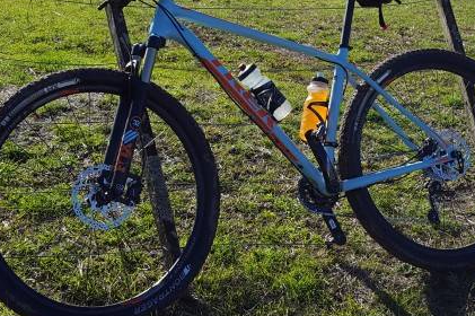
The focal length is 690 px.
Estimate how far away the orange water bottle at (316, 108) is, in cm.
368.0
